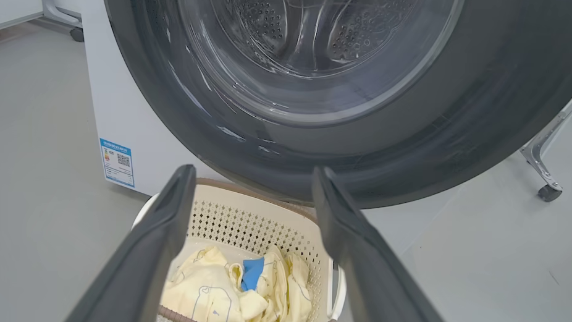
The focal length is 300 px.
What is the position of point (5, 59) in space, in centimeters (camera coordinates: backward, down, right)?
(-85.7, -32.8, -91.9)

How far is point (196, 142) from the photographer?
0.448 meters

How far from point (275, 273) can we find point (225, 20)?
1.315 ft

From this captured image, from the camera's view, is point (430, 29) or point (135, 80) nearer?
point (430, 29)

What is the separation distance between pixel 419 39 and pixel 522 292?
679 millimetres

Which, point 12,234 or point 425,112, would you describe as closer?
point 425,112

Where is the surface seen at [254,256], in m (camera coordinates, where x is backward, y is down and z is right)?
(-0.589, 0.180, -0.063)

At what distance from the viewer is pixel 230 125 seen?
431 millimetres

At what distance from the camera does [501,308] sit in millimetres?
683

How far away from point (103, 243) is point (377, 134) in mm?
501

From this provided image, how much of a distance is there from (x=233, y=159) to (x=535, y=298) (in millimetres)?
736

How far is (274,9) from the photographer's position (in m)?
0.388

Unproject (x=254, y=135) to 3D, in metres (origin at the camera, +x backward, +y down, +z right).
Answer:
(-0.433, -0.037, -0.047)

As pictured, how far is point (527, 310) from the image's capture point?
695mm

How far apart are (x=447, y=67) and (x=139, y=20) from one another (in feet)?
1.187

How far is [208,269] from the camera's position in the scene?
47.6 centimetres

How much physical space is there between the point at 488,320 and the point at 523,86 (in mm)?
536

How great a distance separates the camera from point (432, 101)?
0.351 m

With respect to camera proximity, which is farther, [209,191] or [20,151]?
[20,151]

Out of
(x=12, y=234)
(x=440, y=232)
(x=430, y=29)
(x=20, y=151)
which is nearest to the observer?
(x=430, y=29)

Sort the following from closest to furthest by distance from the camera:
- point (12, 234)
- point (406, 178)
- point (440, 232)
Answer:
1. point (406, 178)
2. point (12, 234)
3. point (440, 232)

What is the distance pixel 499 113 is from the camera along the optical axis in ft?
1.081

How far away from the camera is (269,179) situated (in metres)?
0.455
